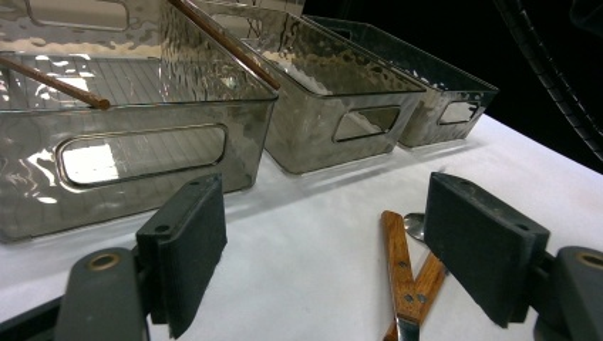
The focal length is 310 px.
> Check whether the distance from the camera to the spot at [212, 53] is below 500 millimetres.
Yes
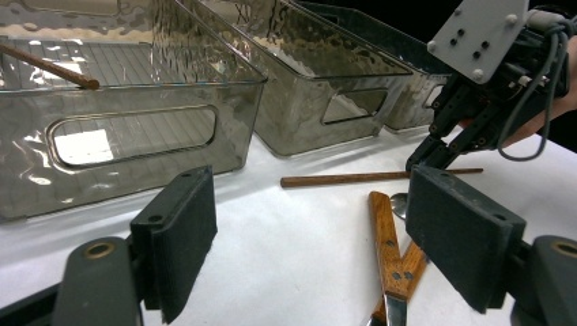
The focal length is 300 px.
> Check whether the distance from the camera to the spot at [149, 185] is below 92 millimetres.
No
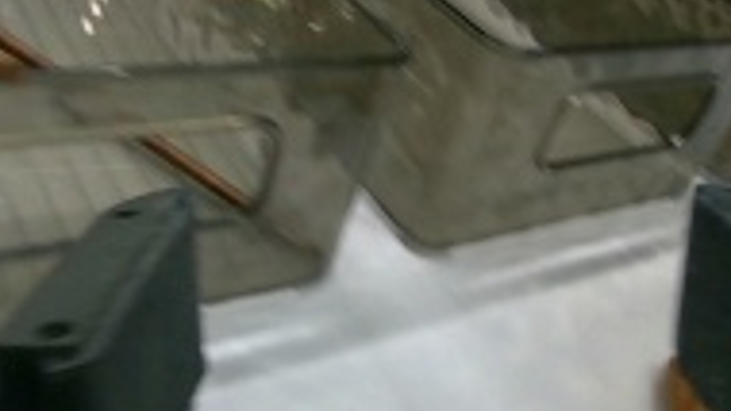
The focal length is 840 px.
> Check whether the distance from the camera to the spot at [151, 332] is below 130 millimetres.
Yes
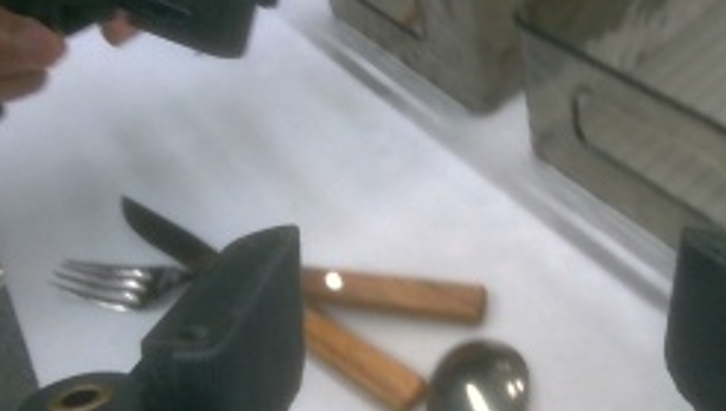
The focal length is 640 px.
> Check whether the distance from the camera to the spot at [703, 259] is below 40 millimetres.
No
